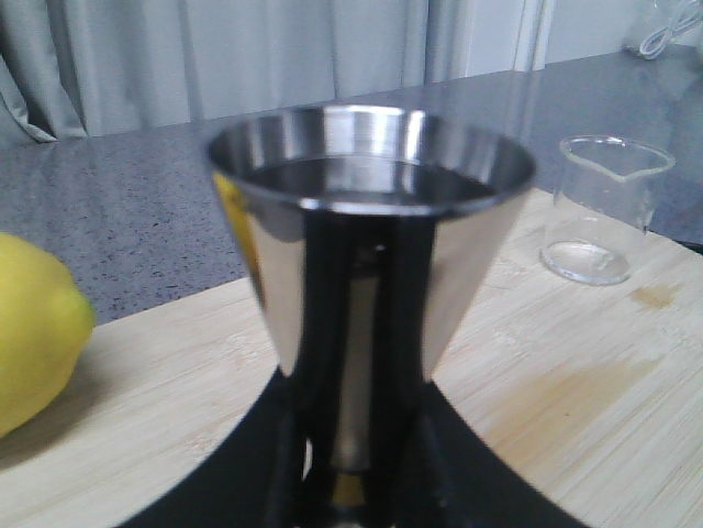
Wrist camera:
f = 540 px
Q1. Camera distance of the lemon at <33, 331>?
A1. 150 mm

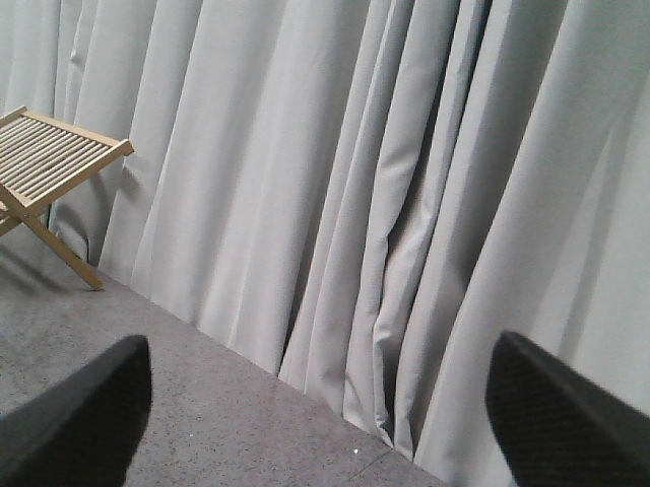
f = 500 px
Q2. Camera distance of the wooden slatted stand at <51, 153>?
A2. 907 mm

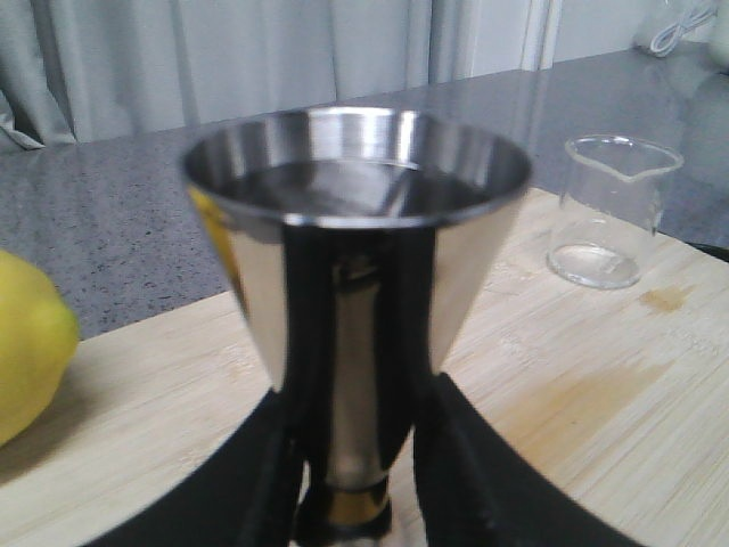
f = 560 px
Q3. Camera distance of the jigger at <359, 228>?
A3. 55 mm

